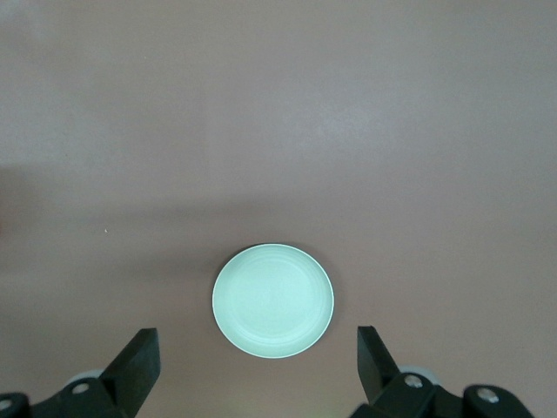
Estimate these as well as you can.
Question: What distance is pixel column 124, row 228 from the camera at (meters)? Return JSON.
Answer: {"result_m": 0.625}

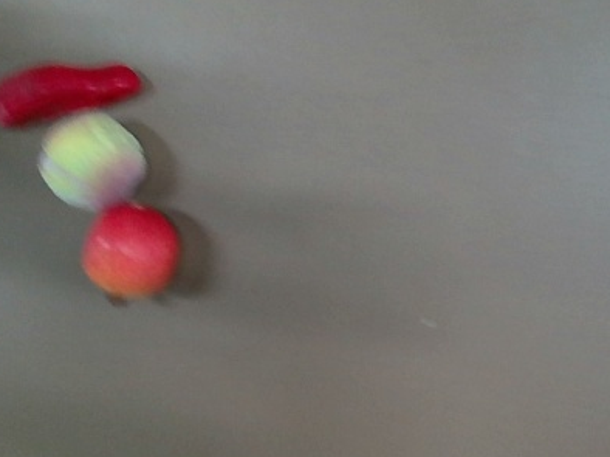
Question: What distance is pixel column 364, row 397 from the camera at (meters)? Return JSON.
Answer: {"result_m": 0.524}

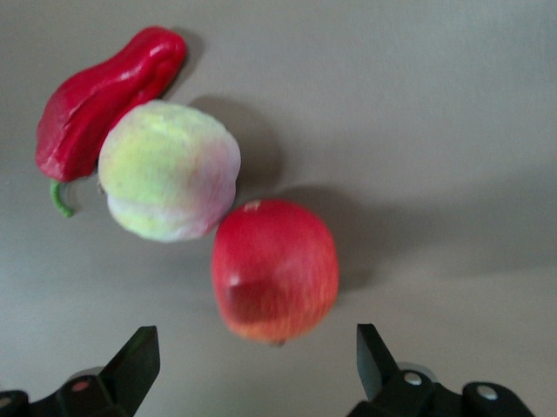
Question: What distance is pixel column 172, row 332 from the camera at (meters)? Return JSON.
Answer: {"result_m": 0.286}

